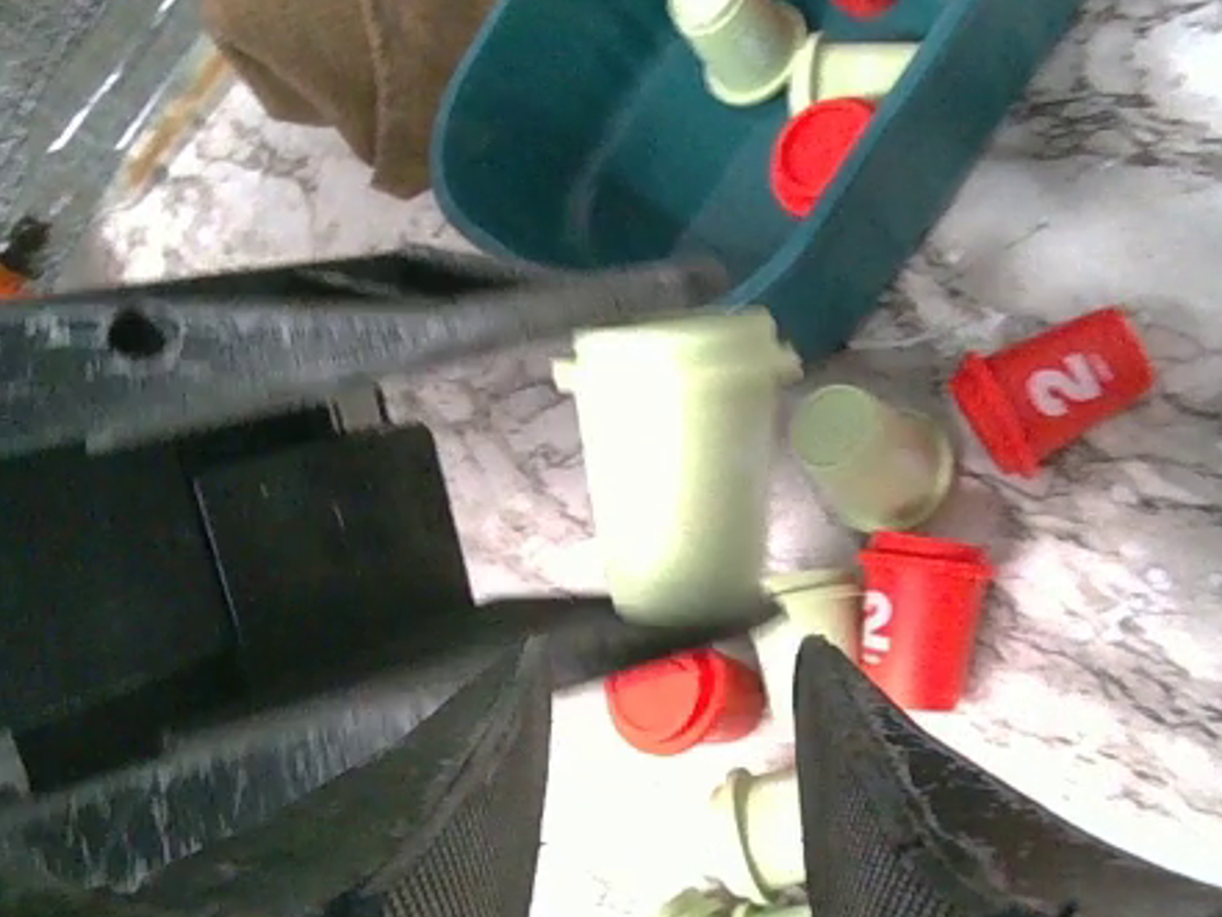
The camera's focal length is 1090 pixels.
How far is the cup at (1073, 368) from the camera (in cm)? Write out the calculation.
Actual span: about 4.5 cm
Edges: (974, 431), (1134, 331)
Span in pixels = sqrt((1134 - 974)^2 + (431 - 331)^2) = 189 px
Distance from the camera = focal length * actual span / span in pixels = 1090 * 4.5 / 189 = 26.0 cm
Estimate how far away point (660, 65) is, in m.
0.393
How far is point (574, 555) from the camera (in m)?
0.368
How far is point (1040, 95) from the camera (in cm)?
31.7
